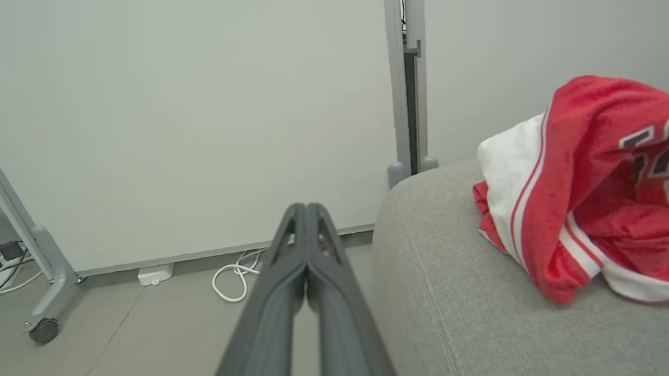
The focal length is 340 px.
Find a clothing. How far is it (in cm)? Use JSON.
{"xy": [615, 188], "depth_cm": 23.7}
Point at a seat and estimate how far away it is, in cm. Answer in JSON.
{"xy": [489, 335], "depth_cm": 24.5}
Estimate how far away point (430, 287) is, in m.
0.315
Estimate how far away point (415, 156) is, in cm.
80.0
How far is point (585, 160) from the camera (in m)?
0.217
